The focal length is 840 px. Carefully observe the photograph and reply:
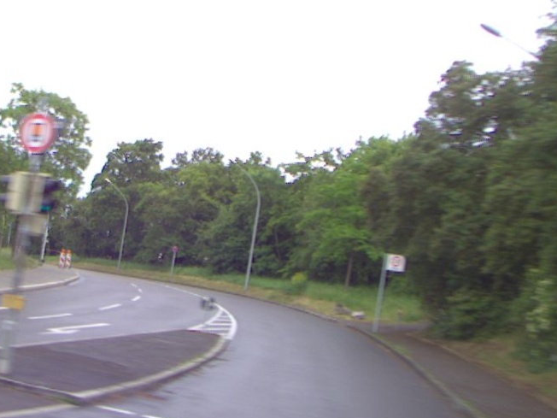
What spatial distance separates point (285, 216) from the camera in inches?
2462

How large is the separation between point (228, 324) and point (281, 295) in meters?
24.5

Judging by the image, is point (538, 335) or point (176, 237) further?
point (176, 237)

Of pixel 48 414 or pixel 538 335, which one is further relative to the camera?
pixel 538 335

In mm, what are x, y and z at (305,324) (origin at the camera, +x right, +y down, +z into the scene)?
(1036, 4602, 35654)

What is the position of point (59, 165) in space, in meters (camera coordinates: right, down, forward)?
(-12.72, -2.53, 48.44)

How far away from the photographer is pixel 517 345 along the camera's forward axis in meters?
26.8

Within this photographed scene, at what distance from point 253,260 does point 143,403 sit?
174 ft

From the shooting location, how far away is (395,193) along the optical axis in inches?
1397

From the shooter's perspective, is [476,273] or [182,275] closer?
[476,273]

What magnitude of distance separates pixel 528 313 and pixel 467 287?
20.6 feet

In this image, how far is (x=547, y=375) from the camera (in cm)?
2270

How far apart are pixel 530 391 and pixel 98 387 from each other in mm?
12043

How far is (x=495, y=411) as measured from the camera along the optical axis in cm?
1675

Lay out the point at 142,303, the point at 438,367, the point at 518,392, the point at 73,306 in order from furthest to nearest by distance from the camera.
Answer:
the point at 142,303
the point at 73,306
the point at 438,367
the point at 518,392

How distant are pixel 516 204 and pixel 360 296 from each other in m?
23.0

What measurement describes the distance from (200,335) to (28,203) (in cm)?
2347

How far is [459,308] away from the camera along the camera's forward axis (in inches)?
1256

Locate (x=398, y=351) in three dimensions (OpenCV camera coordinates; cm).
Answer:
(361, 430, 2720)

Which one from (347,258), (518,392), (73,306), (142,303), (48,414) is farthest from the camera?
(347,258)

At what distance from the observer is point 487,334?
2976 cm

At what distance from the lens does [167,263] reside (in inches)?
2946

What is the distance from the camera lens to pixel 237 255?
215 ft
